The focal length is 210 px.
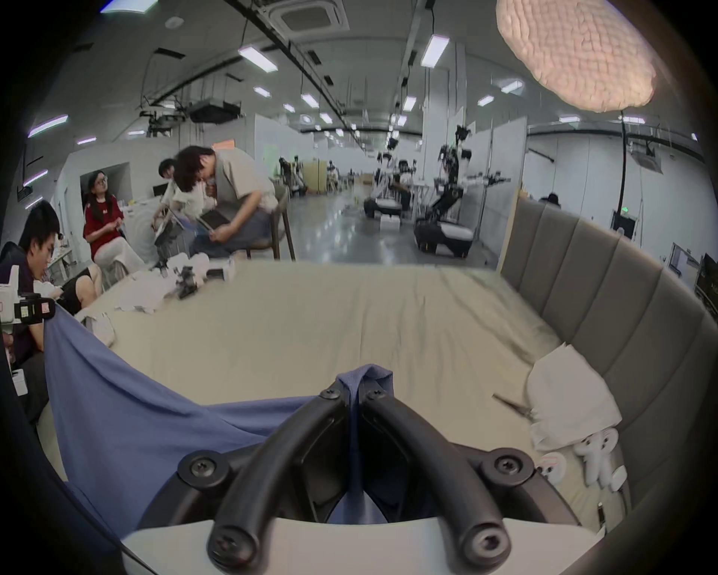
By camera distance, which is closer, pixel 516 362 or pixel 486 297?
pixel 516 362

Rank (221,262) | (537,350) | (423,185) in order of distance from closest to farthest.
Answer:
1. (537,350)
2. (221,262)
3. (423,185)

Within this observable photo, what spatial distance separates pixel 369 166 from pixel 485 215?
14.764 feet

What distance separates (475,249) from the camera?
8.539ft

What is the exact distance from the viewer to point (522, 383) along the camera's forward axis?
0.35 metres

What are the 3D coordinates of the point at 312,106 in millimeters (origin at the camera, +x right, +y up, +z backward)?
(-1557, 6067, -5315)

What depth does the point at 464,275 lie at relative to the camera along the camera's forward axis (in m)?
0.79

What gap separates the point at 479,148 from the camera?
2558 millimetres

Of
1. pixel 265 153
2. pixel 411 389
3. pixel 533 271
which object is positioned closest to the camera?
pixel 411 389

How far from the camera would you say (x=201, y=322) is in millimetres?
496

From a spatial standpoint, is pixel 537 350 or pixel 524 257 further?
pixel 524 257

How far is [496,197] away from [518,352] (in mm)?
2711

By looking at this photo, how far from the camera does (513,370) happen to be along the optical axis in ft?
1.27

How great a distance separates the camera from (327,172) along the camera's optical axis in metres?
6.15

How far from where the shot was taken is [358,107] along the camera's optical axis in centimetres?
537.5

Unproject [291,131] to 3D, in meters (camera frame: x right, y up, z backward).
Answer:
(-2.320, 5.384, -5.795)

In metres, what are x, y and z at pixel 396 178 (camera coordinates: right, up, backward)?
(0.688, 2.014, -3.522)

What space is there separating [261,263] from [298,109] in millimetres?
7646

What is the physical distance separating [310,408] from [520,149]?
276.6 cm

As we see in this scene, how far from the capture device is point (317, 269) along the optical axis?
80.0cm

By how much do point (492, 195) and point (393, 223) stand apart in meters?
1.55

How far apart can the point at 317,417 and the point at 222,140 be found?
26.889ft
